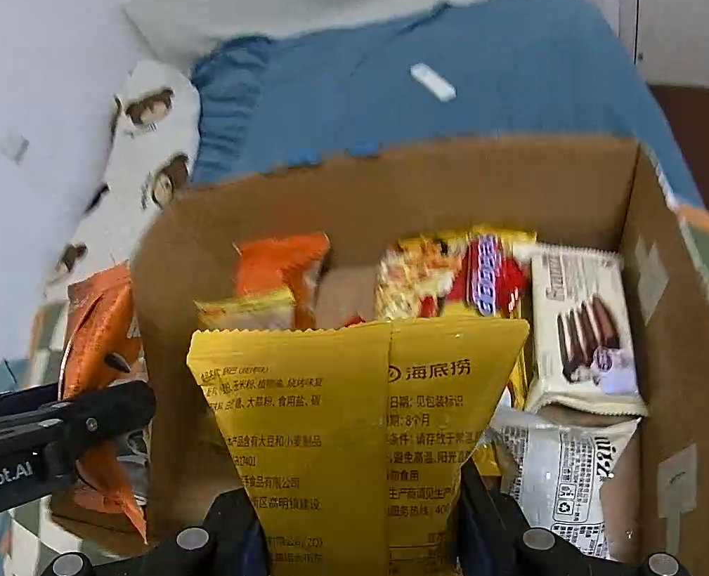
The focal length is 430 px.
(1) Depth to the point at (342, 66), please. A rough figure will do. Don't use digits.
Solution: One hundred twelve centimetres.
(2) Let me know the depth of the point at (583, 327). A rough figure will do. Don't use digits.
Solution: Twenty-two centimetres.
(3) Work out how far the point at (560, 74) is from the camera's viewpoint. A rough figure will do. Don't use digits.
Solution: Eighty-four centimetres.
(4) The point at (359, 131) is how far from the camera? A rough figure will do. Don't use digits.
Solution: Ninety-seven centimetres.
